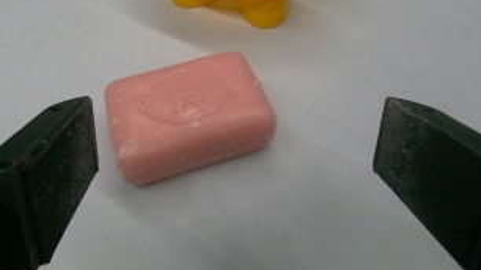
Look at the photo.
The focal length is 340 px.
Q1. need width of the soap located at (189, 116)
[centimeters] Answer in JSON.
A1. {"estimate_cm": 5.2}

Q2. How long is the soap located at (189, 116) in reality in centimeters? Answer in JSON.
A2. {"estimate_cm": 7.4}

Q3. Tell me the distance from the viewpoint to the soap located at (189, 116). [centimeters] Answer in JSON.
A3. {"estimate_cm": 15.6}

